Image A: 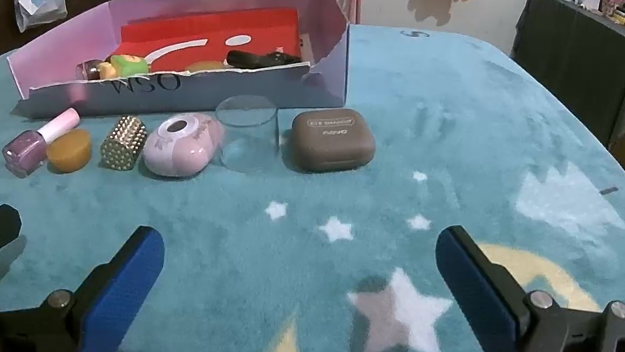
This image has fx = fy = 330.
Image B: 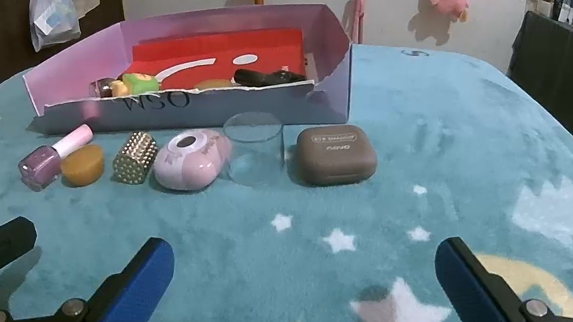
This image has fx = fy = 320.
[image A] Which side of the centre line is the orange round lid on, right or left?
Left
